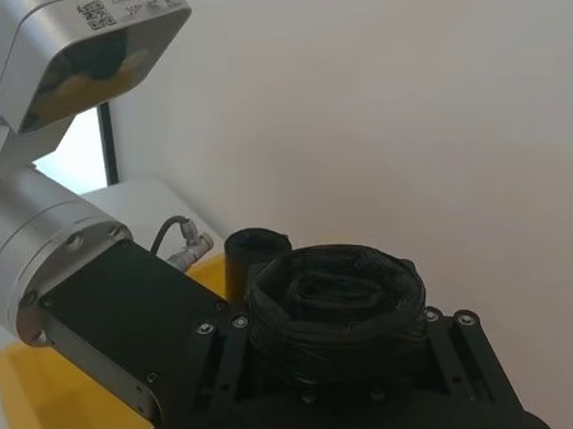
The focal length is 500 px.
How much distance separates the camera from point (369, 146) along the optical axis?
38.0cm

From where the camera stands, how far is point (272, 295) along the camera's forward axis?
147mm

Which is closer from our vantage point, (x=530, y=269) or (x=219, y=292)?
(x=530, y=269)

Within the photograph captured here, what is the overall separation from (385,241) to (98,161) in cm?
68.1

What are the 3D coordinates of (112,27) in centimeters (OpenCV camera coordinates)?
(-4.2, -4.5, 11.9)

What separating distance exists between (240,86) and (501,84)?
28.8 centimetres

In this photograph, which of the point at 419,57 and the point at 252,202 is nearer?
the point at 419,57

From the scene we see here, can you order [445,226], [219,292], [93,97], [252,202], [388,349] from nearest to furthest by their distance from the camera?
[388,349]
[93,97]
[445,226]
[219,292]
[252,202]

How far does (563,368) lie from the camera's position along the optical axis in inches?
11.82

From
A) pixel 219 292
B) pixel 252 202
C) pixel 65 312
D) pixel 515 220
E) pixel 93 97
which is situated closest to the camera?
pixel 93 97

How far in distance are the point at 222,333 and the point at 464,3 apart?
0.794 ft

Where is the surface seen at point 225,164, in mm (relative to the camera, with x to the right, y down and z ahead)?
(-70, -58, 579)

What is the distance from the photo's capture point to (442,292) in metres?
0.365

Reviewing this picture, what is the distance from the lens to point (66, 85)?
132 mm

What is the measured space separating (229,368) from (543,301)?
23.7 centimetres

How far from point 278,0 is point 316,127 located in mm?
113

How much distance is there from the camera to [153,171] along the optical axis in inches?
30.82

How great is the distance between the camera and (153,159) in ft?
2.514

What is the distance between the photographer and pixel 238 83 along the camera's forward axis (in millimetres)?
506

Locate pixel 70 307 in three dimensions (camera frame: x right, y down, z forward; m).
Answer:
(-0.080, 0.035, 0.191)

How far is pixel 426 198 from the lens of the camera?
35.0 cm

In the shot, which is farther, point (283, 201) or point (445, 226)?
point (283, 201)

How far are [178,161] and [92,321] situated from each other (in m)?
0.518
